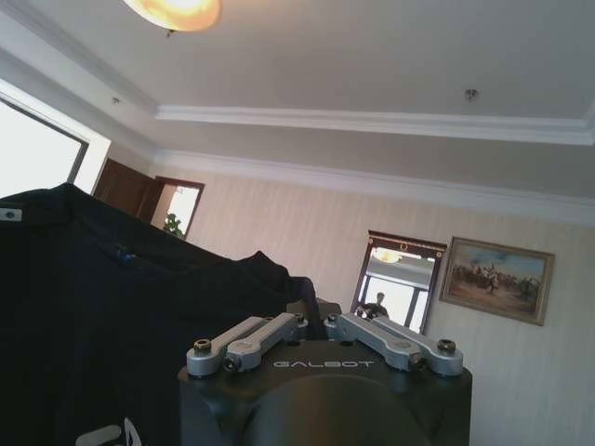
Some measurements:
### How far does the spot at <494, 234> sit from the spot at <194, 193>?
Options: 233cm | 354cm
354cm

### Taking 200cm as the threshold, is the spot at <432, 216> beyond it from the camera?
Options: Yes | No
Yes

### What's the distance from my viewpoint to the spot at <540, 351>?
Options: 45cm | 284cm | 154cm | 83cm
284cm

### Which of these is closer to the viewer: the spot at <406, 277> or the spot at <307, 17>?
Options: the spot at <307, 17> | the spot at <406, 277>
the spot at <307, 17>

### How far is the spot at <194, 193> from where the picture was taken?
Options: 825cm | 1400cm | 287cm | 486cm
486cm

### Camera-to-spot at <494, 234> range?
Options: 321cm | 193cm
321cm

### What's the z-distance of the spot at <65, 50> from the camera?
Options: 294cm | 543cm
294cm

